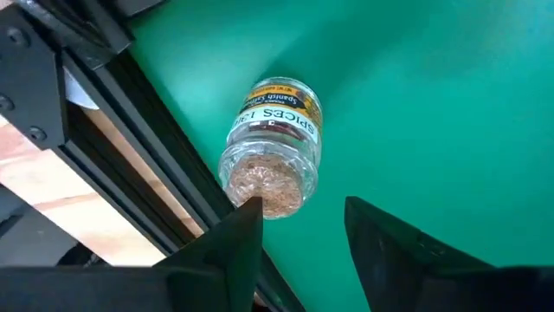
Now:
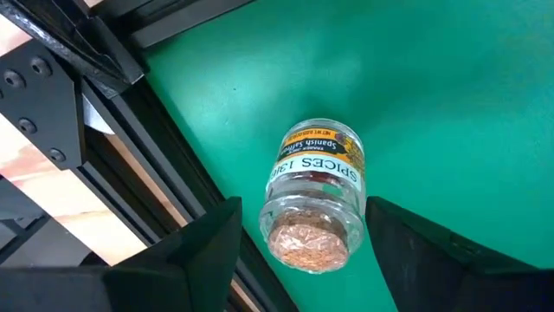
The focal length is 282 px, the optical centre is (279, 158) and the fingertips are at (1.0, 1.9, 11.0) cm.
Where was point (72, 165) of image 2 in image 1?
[53, 144]
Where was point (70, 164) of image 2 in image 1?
[51, 143]
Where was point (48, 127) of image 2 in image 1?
[27, 104]
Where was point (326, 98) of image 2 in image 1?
[292, 60]
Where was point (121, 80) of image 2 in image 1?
[106, 49]
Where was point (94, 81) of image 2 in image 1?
[77, 50]
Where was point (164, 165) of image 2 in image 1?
[151, 139]
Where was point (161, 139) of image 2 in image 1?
[147, 112]
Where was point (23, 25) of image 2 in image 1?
out of view
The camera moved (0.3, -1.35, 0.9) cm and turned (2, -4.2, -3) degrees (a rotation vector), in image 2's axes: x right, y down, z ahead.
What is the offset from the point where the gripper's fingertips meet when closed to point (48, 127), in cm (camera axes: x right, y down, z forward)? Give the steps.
Match in image 1: (27, 104)
Lens distortion: small
Corrected for the turn = (27, 104) rotated by (-2, 4.2, 3) degrees = (66, 105)
Parallax in y = 105 - 127 = -22 px
Pixels from centre = 105 - 158 = -53 px
Depth = (focal length * move down - pixels from centre * move ahead) / parallax = (282 * (-1.35) - (-53) * 0.9) / (-22) = (-380.7 - (-47.7)) / (-22) = -333 / (-22) = 15.1 cm
Right of the camera = (x - centre x) * depth / focal length = (48 - 279) * 15.1 / 282 = -12.4 cm
Down from the camera = (y - centre y) * depth / focal length = (127 - 158) * 15.1 / 282 = -1.7 cm
From the fingertips = (right, down, depth) - fingertips = (-12.4, -1.7, 15.1) - (1.0, 1.9, 11.0) = (-13.4, -3.6, 4.1) cm
Between the fingers? no
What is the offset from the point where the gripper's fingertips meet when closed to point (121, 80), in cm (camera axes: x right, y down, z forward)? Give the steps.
Match in image 1: (106, 49)
Lens distortion: small
Corrected for the turn = (106, 49) rotated by (-2, 4.2, 3) degrees = (141, 56)
Parallax in y = 56 - 80 = -24 px
Pixels from centre = 56 - 158 = -102 px
Depth = (focal length * move down - pixels from centre * move ahead) / parallax = (282 * (-1.35) - (-102) * 0.9) / (-24) = (-380.7 - (-91.8)) / (-24) = -288.9 / (-24) = 12.0 cm
Right of the camera = (x - centre x) * depth / focal length = (121 - 279) * 12.0 / 282 = -6.7 cm
Down from the camera = (y - centre y) * depth / focal length = (80 - 158) * 12.0 / 282 = -3.3 cm
From the fingertips = (right, down, depth) - fingertips = (-6.7, -3.3, 12.0) - (1.0, 1.9, 11.0) = (-7.7, -5.2, 1.0) cm
Between the fingers? no
